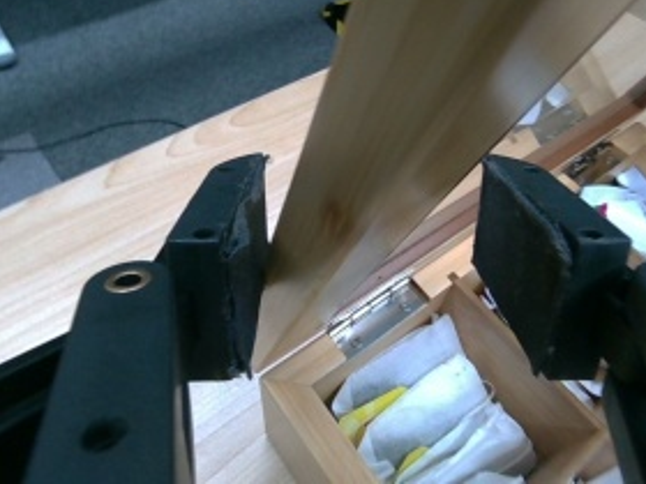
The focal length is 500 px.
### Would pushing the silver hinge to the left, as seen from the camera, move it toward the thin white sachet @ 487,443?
No.

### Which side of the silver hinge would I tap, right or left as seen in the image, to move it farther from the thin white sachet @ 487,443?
Right.

